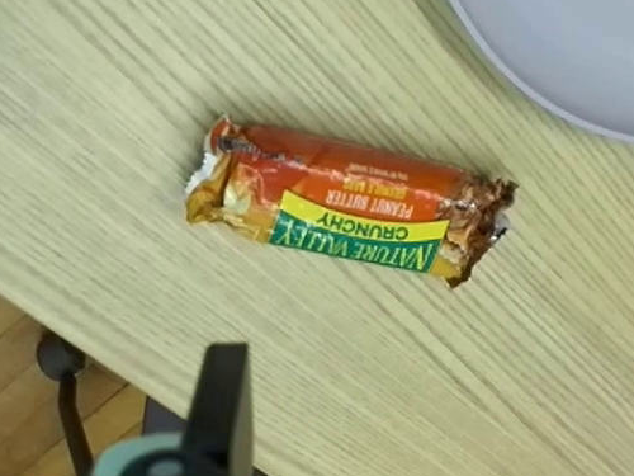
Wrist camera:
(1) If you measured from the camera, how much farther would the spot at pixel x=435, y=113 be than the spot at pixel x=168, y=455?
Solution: 0.237 meters
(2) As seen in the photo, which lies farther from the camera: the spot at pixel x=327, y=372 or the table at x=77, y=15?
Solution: the spot at pixel x=327, y=372
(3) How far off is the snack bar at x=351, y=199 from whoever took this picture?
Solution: 0.338 meters
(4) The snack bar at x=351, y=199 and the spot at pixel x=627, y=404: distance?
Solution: 0.203 meters
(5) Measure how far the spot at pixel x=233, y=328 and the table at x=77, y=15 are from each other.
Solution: 0.141 meters
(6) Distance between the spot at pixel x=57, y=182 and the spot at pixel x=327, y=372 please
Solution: 0.143 meters
